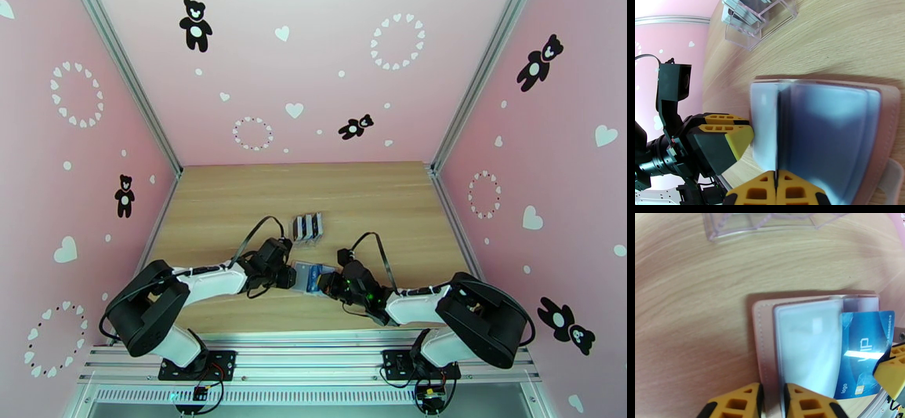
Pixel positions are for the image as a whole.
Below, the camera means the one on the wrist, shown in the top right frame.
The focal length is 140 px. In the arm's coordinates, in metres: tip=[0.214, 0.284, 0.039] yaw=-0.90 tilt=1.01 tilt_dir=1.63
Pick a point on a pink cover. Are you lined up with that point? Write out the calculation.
Pink cover: pixel (888, 135)
Where the gripper would land if it went straight down: (804, 166)
Gap right in the image ~ 0.063 m
Gap up in the image ~ 0.030 m
Image right, in the arm's axes = (cos(yaw), sin(yaw)) = (cos(-0.90), sin(-0.90)) = (0.622, -0.783)
Image up, in the arm's axes = (-sin(yaw), cos(yaw)) = (0.783, 0.622)
Move = gap right * image right + gap up * image up = 0.063 * (0.622, -0.783) + 0.030 * (0.783, 0.622) = (0.063, -0.031) m
Goal = tip + move = (0.214, 0.284) + (0.063, -0.031) = (0.277, 0.253) m
Length of the move = sqrt(0.063**2 + (-0.031)**2) = 0.070 m
Lined up (within 0.02 m)? 0.070 >= 0.02, so no
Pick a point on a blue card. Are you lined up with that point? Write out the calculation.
Blue card: pixel (824, 135)
Where the gripper would land if it went straight down: (804, 166)
Gap right in the image ~ 0.018 m
Gap up in the image ~ 0.029 m
Image right, in the arm's axes = (cos(yaw), sin(yaw)) = (cos(-0.90), sin(-0.90)) = (0.622, -0.783)
Image up, in the arm's axes = (-sin(yaw), cos(yaw)) = (0.783, 0.622)
Move = gap right * image right + gap up * image up = 0.018 * (0.622, -0.783) + 0.029 * (0.783, 0.622) = (0.034, 0.004) m
Goal = tip + move = (0.214, 0.284) + (0.034, 0.004) = (0.248, 0.288) m
Length of the move = sqrt(0.034**2 + 0.004**2) = 0.034 m
Lined up (within 0.02 m)? 0.034 >= 0.02, so no
